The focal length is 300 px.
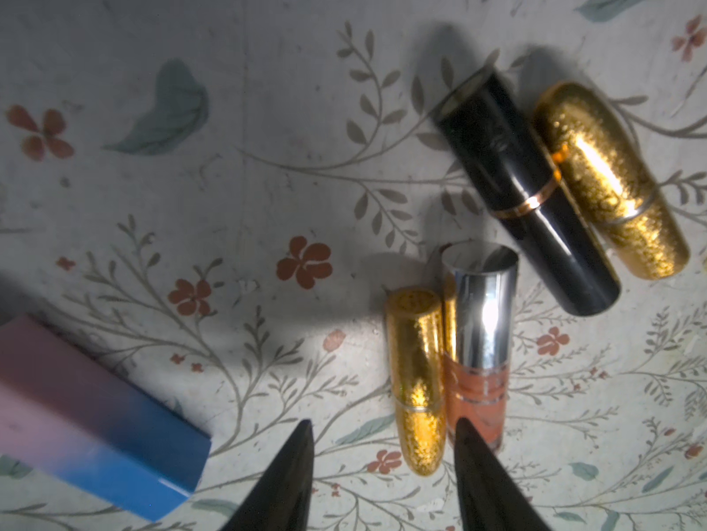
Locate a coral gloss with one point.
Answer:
(476, 390)

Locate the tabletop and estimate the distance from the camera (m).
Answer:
[233, 184], 0.086 m

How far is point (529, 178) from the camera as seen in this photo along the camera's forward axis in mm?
71

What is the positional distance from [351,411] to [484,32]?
0.13 meters

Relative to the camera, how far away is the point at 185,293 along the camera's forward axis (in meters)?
0.10

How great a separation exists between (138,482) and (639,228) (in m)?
0.17

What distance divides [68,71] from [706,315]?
0.774ft

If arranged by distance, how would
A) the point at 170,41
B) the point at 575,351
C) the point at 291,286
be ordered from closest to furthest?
the point at 170,41
the point at 291,286
the point at 575,351

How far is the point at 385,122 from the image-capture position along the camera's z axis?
0.08 meters

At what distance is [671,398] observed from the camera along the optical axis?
136 mm

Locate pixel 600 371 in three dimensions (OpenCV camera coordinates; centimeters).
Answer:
(11.3, 4.5, 12.5)

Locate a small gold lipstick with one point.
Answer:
(416,381)

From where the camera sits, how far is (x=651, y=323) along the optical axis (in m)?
0.12

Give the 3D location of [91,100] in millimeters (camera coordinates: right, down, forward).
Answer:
(-61, -37, 77)

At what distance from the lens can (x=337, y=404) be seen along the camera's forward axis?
0.387 feet

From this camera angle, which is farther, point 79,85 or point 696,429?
point 696,429

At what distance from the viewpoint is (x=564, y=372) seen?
123 mm

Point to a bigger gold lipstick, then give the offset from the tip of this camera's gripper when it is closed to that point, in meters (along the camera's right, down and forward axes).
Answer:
(609, 179), offset (0.060, -0.072, -0.020)

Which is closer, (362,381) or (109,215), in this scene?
(109,215)

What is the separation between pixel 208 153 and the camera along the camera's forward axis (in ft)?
0.27

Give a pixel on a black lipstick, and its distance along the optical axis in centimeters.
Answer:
(527, 197), 7.3 centimeters

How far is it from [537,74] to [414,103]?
3.7 cm
